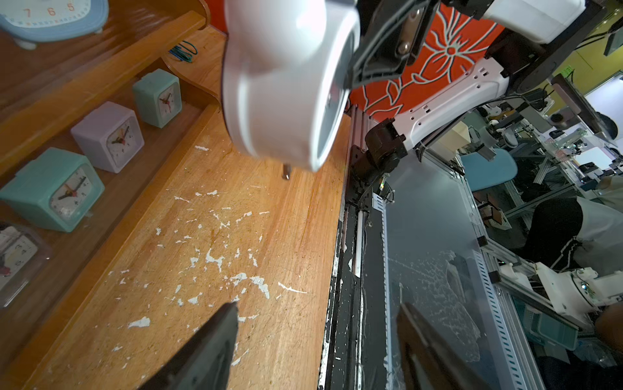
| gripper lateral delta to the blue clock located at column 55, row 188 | left by 0.24 metres |
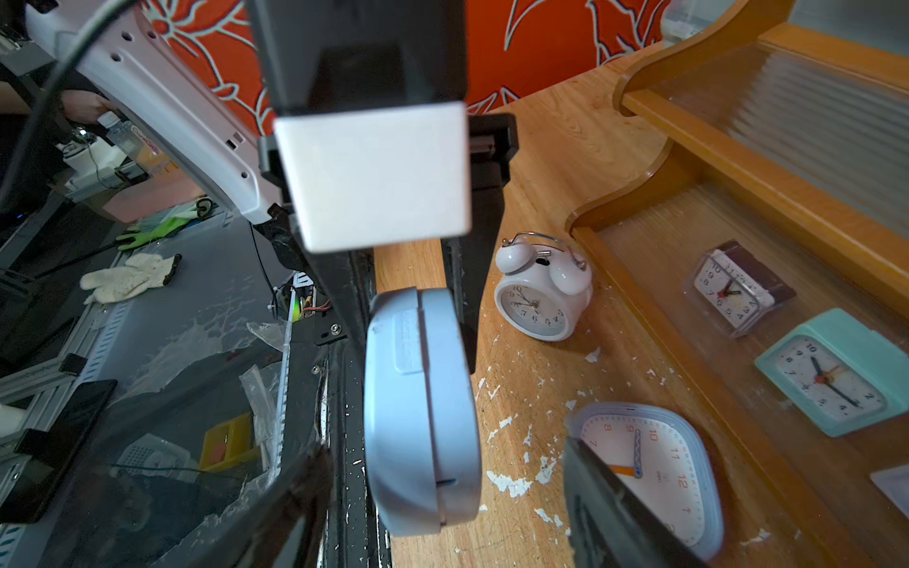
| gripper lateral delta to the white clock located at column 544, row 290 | right by 0.09 metres |
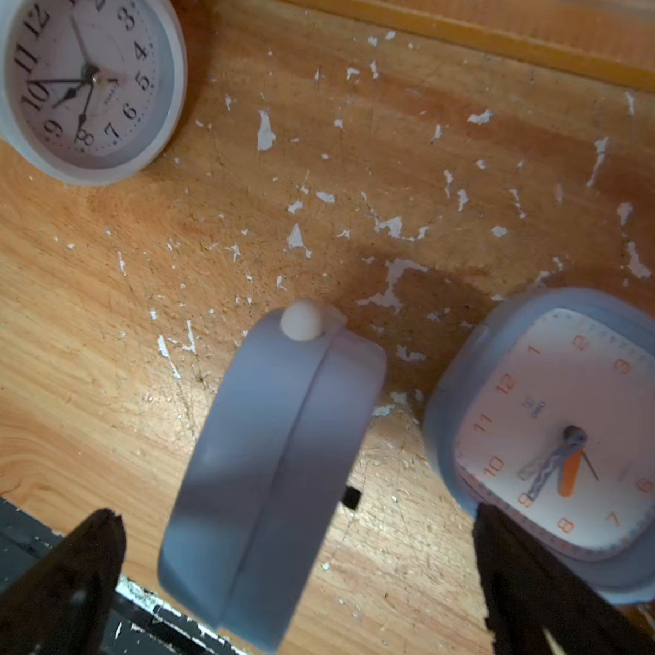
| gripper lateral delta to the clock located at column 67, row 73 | left by 0.09 metres |
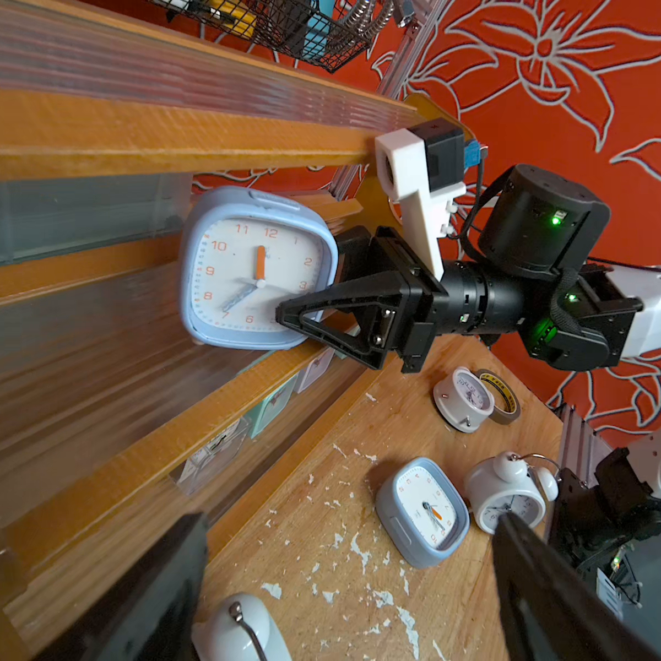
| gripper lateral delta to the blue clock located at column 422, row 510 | right by 0.09 metres |
